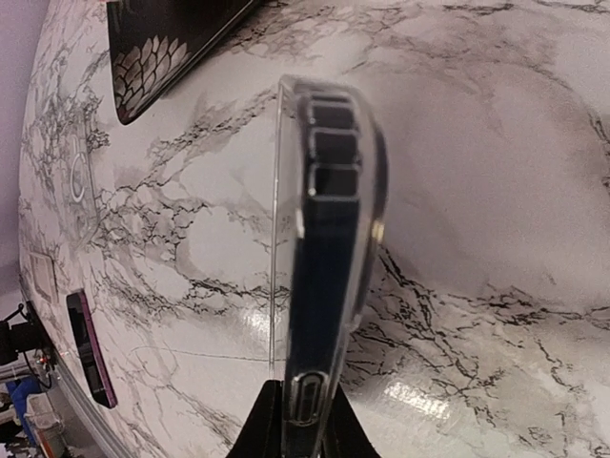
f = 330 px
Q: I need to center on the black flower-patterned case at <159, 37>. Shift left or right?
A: Going by the photo, left.
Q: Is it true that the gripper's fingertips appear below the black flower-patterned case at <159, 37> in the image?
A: Yes.
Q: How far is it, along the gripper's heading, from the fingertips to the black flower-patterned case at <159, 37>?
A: 176 mm along the approach axis.
